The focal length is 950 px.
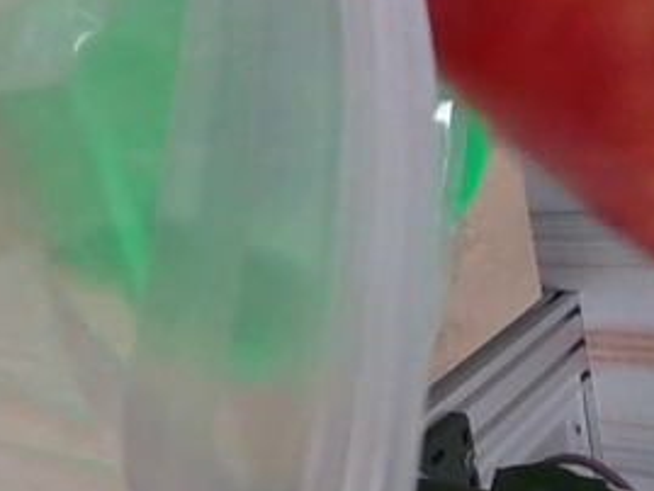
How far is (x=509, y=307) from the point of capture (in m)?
0.732

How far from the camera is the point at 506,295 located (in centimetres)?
73.2

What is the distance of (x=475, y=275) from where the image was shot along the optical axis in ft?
2.272

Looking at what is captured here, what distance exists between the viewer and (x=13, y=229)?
38.7 cm

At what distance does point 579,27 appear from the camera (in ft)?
0.363

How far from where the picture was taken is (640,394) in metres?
0.822

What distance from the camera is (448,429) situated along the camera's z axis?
0.646 meters

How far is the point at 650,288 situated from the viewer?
2.590 ft
